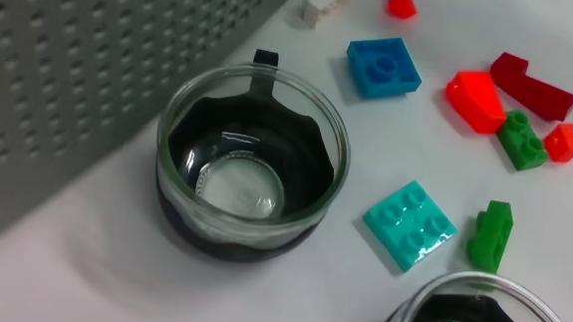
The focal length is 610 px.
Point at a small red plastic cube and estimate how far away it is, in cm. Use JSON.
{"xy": [563, 143], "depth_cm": 32.6}
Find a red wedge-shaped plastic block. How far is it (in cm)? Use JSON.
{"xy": [472, 95], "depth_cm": 32.7}
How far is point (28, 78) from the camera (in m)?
0.185
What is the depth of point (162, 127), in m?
0.236
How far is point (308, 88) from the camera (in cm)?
26.7
